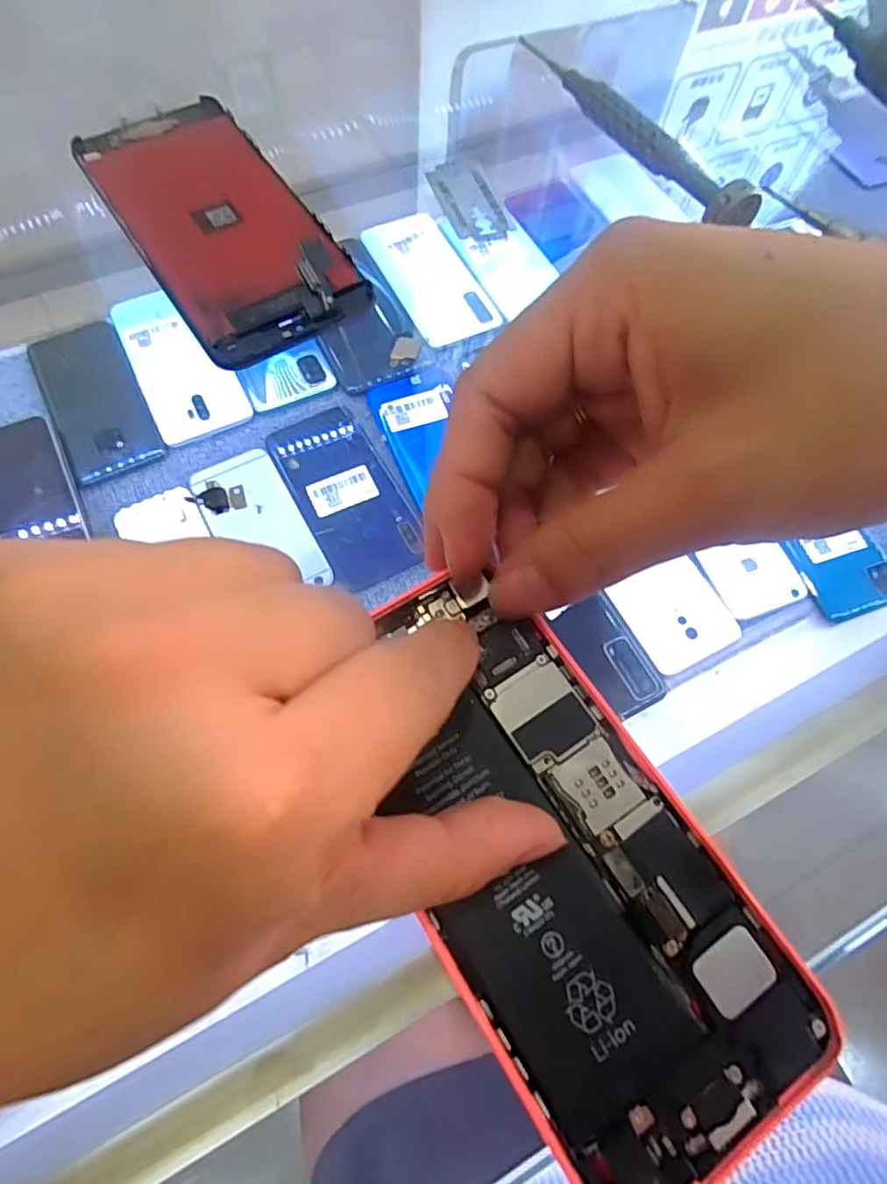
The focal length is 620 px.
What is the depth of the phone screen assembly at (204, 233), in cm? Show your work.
Edge pixels: (149, 116), (304, 341)
Real span across the line of sight: about 9.0 cm
Apparent span = sqrt((304 - 149)^2 + (341 - 116)^2) = 273 px
Depth = focal length * real span / apparent span = 620 * 9.0 / 273 = 20.4 cm
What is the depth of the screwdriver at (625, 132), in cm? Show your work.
Edge pixels: (519, 44), (759, 209)
Real span across the line of sight: about 10.6 cm
Apparent span = sqrt((759 - 519)^2 + (209 - 44)^2) = 291 px
Depth = focal length * real span / apparent span = 620 * 10.6 / 291 = 22.6 cm
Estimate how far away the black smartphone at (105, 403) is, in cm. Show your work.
Edge pixels: (67, 331), (125, 474)
Real span across the line of sight: about 12.7 cm
Apparent span = sqrt((125 - 67)^2 + (474 - 331)^2) = 154 px
Depth = focal length * real span / apparent span = 620 * 12.7 / 154 = 51.1 cm
